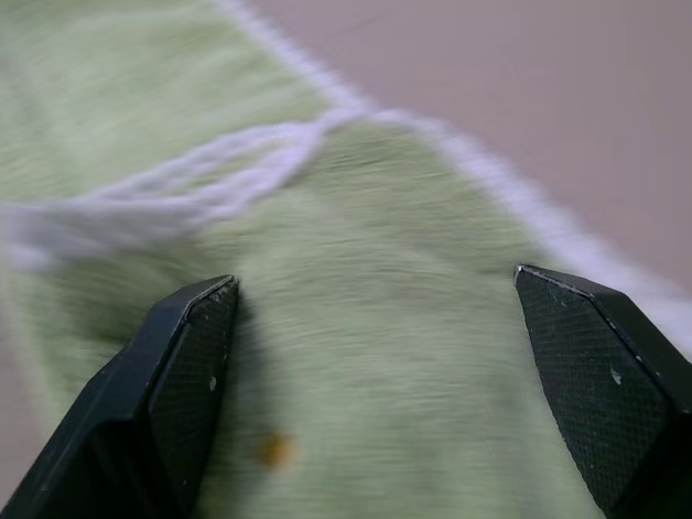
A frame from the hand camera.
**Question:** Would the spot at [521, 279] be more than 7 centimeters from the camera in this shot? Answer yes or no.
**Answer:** yes

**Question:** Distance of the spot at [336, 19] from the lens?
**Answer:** 19.0 centimeters

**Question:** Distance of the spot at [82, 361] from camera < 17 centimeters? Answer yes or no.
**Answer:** yes

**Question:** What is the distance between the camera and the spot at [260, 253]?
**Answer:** 10.3 centimeters

